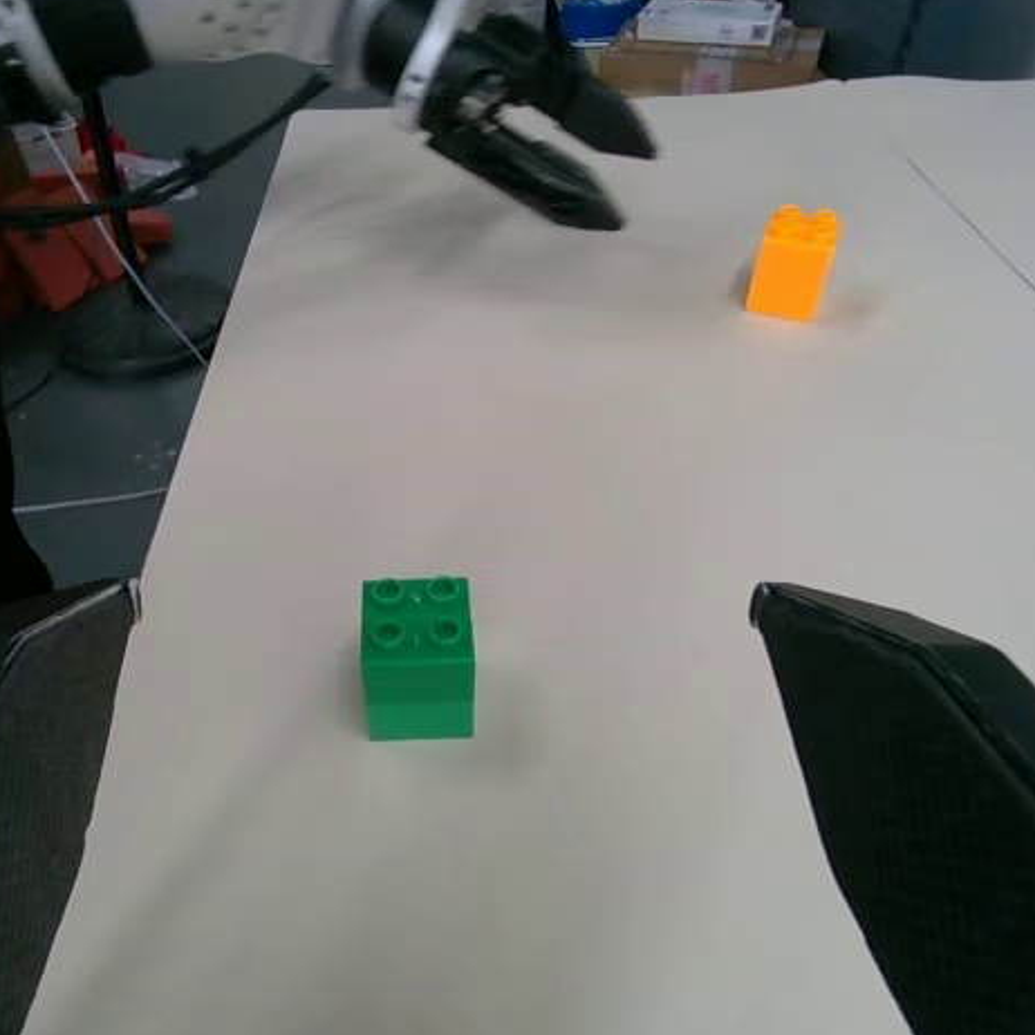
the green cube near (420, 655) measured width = 29mm
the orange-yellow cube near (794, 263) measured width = 33mm
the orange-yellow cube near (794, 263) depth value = 393mm
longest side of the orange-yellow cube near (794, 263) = 48mm
